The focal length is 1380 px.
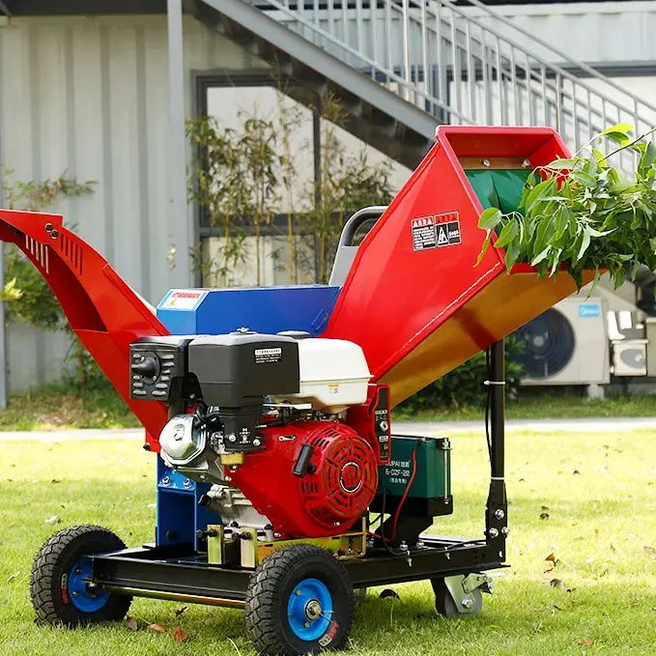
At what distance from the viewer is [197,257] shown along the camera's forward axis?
16089 millimetres

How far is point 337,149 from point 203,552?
1070 centimetres

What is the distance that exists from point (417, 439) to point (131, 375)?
130cm

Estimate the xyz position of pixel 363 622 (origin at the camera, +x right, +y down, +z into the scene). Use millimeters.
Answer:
(150, 1235, 5792)

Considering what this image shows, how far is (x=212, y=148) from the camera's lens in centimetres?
1607

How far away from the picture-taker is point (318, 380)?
529 centimetres

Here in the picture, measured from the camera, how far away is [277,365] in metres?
5.12

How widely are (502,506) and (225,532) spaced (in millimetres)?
1271

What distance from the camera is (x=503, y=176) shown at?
5544 mm

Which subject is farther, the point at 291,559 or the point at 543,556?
the point at 543,556

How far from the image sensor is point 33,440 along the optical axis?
41.8 ft

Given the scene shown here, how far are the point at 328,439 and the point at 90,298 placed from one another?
111cm

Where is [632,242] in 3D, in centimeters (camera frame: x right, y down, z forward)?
(114, -32, 517)

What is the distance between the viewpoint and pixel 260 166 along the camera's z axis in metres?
16.0

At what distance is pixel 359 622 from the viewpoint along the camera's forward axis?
5.79 m

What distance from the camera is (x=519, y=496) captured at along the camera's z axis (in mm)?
9216

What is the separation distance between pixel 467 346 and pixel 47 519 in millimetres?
3658

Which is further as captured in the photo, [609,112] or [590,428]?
[609,112]

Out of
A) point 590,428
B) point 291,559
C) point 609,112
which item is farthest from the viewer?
point 609,112

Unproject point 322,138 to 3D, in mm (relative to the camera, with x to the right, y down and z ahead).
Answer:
(-68, -2209, 16105)

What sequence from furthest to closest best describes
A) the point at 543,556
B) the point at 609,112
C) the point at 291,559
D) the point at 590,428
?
the point at 609,112 > the point at 590,428 > the point at 543,556 > the point at 291,559

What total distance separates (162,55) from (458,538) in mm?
11318

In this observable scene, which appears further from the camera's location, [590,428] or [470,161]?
[590,428]
